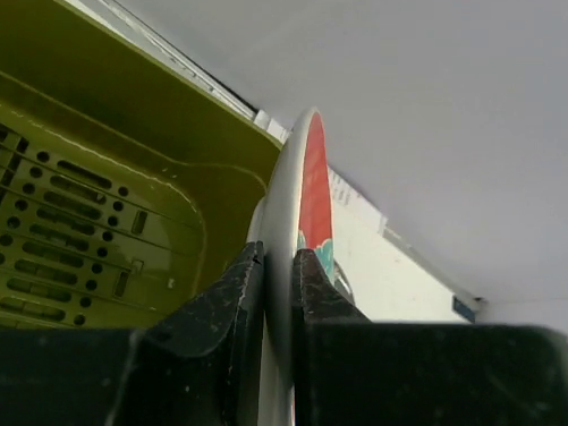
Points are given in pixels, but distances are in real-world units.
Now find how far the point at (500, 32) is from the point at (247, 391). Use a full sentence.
In the real scene, the point at (247, 391) and the point at (500, 32) are separated by 47.3 cm, point to point.

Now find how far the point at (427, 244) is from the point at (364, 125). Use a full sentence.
In the real scene, the point at (364, 125) and the point at (427, 244) are separated by 34.3 cm, point to point.

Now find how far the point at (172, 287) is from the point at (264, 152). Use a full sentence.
In the real scene, the point at (264, 152) and the point at (172, 287) are separated by 16.9 cm, point to point.

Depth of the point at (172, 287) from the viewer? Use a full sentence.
The distance from the camera to the point at (172, 287) is 45.4 cm.

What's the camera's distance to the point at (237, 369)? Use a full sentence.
The depth of the point at (237, 369) is 7.0 cm.

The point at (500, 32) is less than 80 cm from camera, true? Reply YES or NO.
YES

